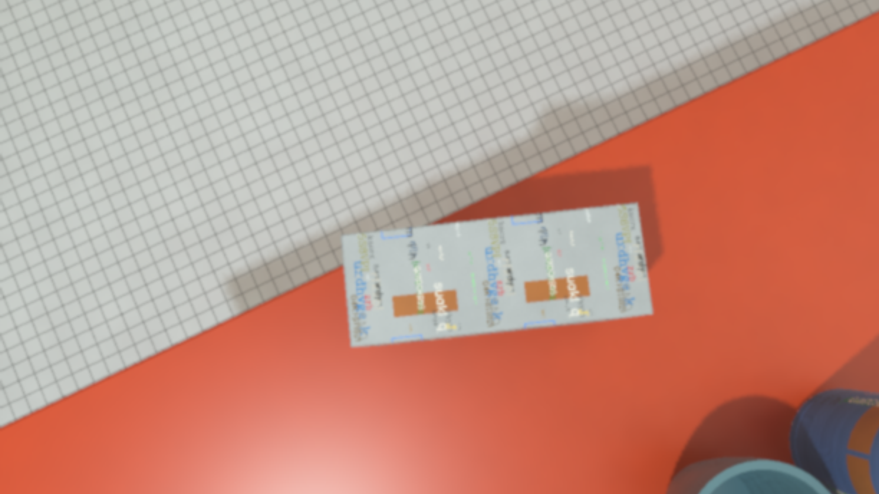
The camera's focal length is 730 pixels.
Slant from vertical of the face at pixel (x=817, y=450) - 0 deg
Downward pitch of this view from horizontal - 82 deg
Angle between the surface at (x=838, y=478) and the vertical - 0 deg
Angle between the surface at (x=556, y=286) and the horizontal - 0 deg
